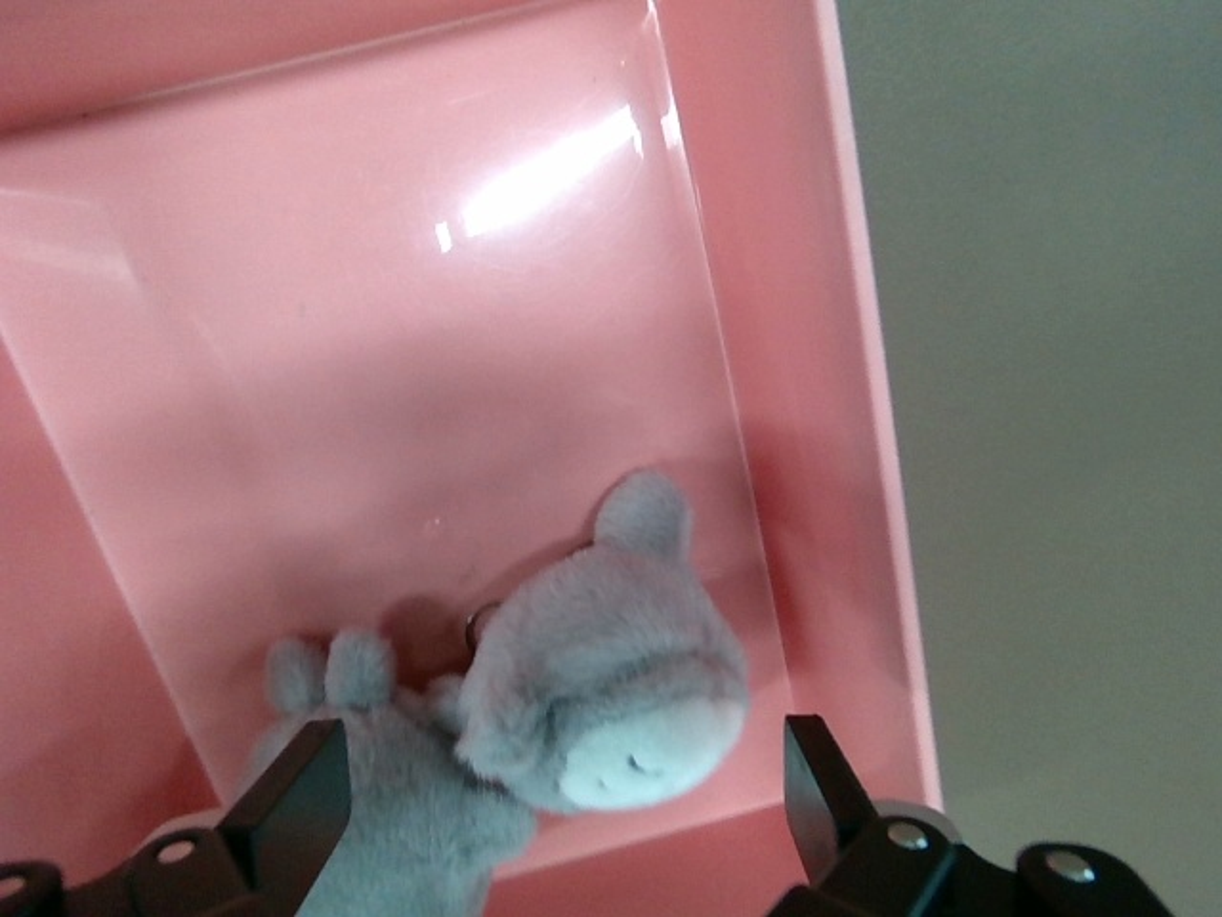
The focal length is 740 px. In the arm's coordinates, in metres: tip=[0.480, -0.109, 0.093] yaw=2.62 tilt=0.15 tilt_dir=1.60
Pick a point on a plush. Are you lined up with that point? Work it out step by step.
Plush: pixel (594, 688)
Going straight down, the gripper lands at: (562, 644)
Error right in the image ~ 0.009 m
Error up in the image ~ -0.009 m
Image right, in the arm's axes = (cos(yaw), sin(yaw)) = (cos(2.62), sin(2.62)) = (-0.867, 0.498)
Image up, in the arm's axes = (-sin(yaw), cos(yaw)) = (-0.498, -0.867)
Move = error right * image right + error up * image up = 0.009 * (-0.867, 0.498) + (-0.009) * (-0.498, -0.867) = (-0.003, 0.012) m
New position = tip + move = (0.480, -0.109) + (-0.003, 0.012) = (0.477, -0.097) m
Length of the move = sqrt((-0.003)**2 + 0.012**2) = 0.012 m
Lined up (within 0.02 m)? 0.012 < 0.02, so yes
